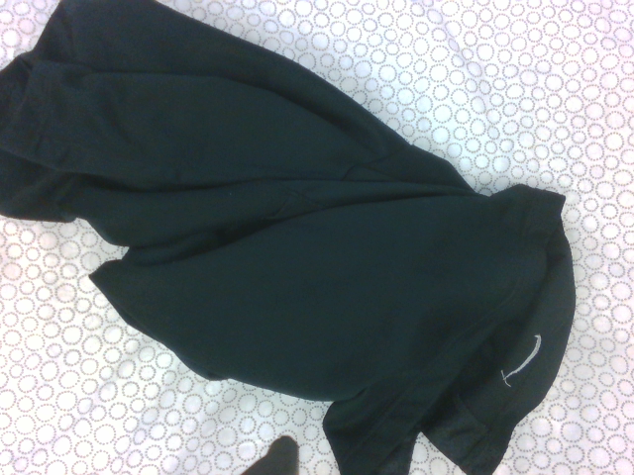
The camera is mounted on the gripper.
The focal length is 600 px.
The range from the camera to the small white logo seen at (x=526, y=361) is 45 centimeters.
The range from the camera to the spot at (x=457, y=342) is 45 centimeters.
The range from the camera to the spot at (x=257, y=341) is 44 centimeters.
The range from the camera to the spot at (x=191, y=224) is 45 centimeters.
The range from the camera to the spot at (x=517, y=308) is 45 centimeters.
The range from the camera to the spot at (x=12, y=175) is 46 centimeters.
